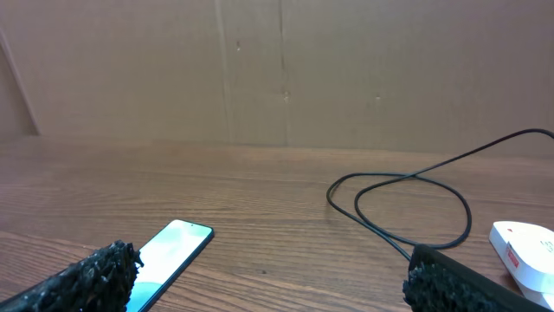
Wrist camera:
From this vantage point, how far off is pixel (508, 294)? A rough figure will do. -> Around 0.06 meters.
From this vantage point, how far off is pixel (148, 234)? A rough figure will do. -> Around 0.41 meters.
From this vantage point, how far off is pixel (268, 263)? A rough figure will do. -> Around 0.34 meters.
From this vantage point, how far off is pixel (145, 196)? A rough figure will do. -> Around 0.50 meters.
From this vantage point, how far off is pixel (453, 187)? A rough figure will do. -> Around 0.45 meters.
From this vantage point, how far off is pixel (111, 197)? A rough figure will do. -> Around 0.51 meters.
